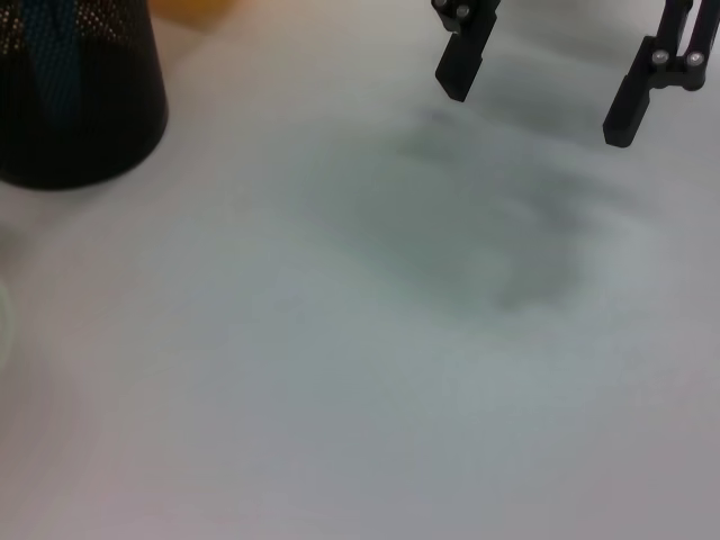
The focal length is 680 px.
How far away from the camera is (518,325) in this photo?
0.827ft

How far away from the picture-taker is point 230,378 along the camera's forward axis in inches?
9.16

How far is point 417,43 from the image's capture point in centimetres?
33.0

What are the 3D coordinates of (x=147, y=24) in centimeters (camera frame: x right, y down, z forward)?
(-7.4, -9.0, 25.0)

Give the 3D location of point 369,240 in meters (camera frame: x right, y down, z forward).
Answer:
(0.007, -0.013, 0.268)

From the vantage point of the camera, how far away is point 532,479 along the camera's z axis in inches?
8.75

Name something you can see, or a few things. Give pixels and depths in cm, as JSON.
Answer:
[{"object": "pen holder", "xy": [70, 96], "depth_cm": 23.5}]

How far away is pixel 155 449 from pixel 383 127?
16.3cm

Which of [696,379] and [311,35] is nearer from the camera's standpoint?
[696,379]

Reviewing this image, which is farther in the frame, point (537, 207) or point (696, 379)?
point (537, 207)

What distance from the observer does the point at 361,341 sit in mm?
244

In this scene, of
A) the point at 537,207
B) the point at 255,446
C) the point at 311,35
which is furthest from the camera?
the point at 311,35

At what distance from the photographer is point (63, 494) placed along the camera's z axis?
20.9cm

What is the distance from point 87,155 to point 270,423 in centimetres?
12.2

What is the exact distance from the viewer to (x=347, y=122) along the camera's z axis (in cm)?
30.0

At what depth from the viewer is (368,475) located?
0.219m

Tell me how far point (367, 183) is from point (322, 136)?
3.1 cm

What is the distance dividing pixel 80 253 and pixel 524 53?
0.728 feet
